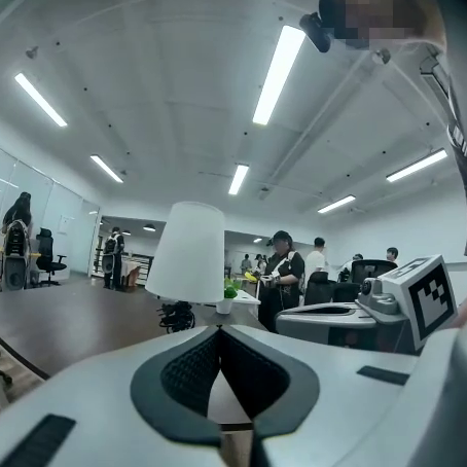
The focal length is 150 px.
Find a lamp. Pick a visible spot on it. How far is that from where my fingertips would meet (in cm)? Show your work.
Where the fingertips would meet: pixel (225, 324), depth ≈ 11.0 cm
Lamp: pixel (188, 252), depth ≈ 27.6 cm
Forward = object depth - fingertip depth = 27.6 - 11.0 = 16.6 cm
Right of the fingertips ≈ -5.4 cm
Down from the fingertips ≈ -5.5 cm
Distance = √(forward² + right² + down²) = √(16.6² + (-5.4)² + (-5.5)²) = 18.3 cm
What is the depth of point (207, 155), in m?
3.48
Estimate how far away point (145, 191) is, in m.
4.68
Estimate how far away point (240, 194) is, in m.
4.93
